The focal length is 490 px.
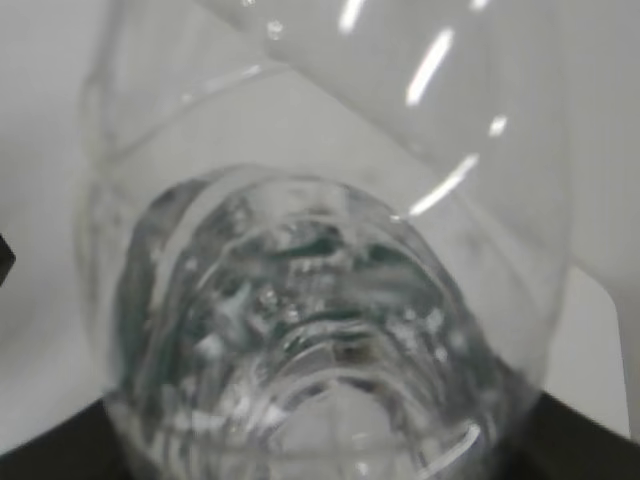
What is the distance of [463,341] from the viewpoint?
0.11m

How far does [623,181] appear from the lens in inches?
19.19

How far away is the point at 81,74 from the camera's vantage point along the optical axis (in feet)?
1.31

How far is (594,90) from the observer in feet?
1.47

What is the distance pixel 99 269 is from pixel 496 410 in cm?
27.9

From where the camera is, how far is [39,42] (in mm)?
399

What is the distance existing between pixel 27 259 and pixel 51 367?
0.225 feet

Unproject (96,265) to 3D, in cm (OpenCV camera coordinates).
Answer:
(-14.0, 2.7, 30.6)

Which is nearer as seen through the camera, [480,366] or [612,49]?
[480,366]

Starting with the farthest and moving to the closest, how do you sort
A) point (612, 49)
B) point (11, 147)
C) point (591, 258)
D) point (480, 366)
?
1. point (591, 258)
2. point (612, 49)
3. point (11, 147)
4. point (480, 366)

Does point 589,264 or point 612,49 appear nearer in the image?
point 612,49

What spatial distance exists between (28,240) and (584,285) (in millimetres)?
533

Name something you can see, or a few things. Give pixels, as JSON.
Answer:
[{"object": "clear ribbed bottle", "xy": [310, 301]}]

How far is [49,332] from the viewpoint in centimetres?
27.0

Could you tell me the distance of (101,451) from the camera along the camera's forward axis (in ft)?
0.21

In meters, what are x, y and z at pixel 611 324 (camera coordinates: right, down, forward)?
(0.306, 0.108, 0.524)

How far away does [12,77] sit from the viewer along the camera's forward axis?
0.37 meters

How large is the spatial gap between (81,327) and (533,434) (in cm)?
27.0
